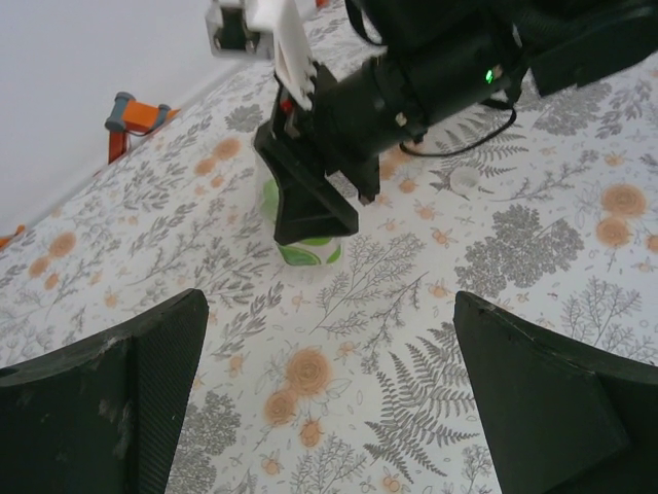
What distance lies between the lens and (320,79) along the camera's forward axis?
0.27m

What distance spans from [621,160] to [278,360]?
426mm

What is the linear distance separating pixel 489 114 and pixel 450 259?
0.689ft

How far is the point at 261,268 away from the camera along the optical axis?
18.39 inches

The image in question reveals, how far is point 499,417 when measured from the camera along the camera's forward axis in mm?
112

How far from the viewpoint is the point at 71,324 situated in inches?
19.23

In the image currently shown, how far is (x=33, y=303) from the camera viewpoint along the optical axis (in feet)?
1.70

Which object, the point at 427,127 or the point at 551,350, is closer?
the point at 551,350

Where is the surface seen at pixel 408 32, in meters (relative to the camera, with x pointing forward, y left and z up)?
(0.205, -0.043, 0.111)

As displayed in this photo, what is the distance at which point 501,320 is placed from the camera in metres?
0.11

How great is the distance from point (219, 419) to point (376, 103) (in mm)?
327

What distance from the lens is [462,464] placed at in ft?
1.09

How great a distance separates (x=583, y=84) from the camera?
0.20 metres

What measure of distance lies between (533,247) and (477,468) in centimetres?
21.7

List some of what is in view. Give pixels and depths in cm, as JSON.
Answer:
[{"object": "green-tinted bottle", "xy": [305, 250], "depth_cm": 38.5}]

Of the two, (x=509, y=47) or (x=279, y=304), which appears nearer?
(x=509, y=47)

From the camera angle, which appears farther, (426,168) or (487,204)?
(426,168)

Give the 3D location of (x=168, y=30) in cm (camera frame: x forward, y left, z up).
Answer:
(59.4, 23.4, 32.3)
